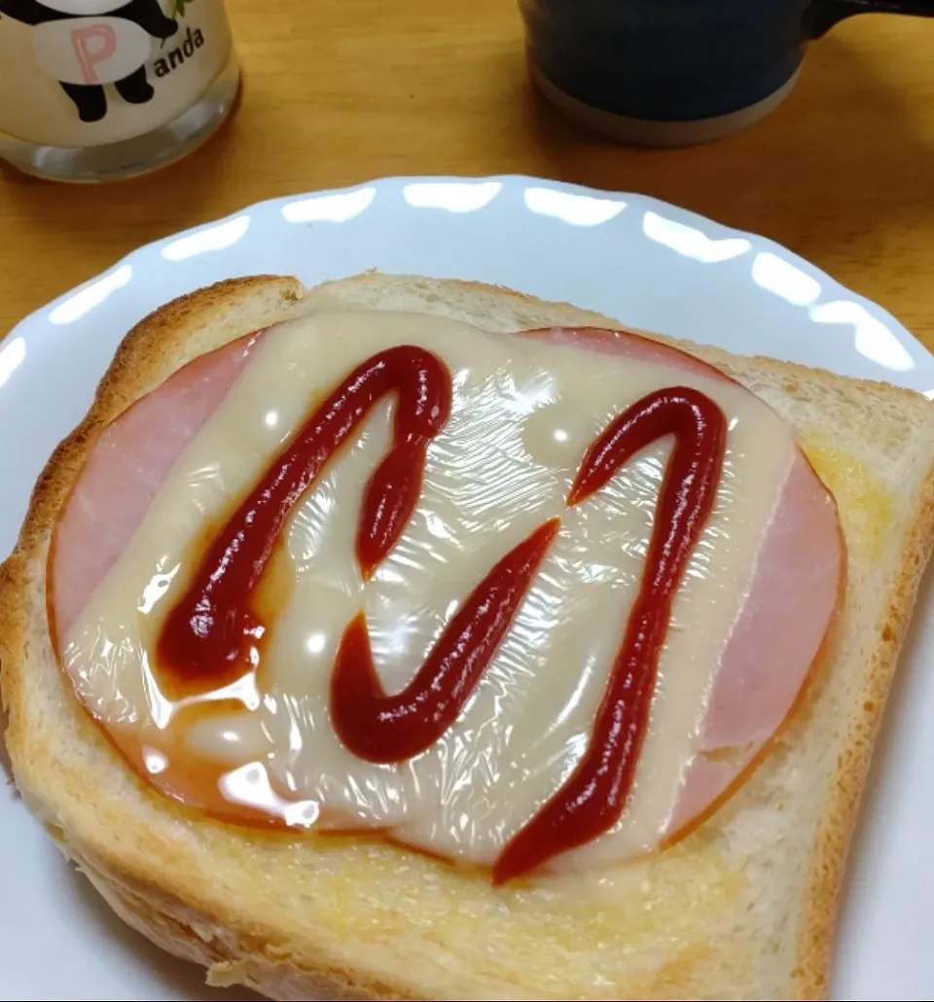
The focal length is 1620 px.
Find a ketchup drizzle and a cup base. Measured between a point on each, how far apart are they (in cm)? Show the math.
Ketchup drizzle: pixel (489, 606), depth: about 24.0 cm
Cup base: pixel (654, 126), depth: about 33.9 cm
Gap across the image: about 10.0 cm
Depth gap = 33.9 - 24.0 = 9.9 cm
Total distance = sqrt(gap across the image^2 + depth gap^2) = sqrt(10.0^2 + 9.9^2) = 14.1 cm
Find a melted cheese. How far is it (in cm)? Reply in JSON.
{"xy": [424, 592], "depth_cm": 24.4}
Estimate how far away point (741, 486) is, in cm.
25.0
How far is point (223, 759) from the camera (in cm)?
23.3
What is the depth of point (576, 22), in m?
0.315
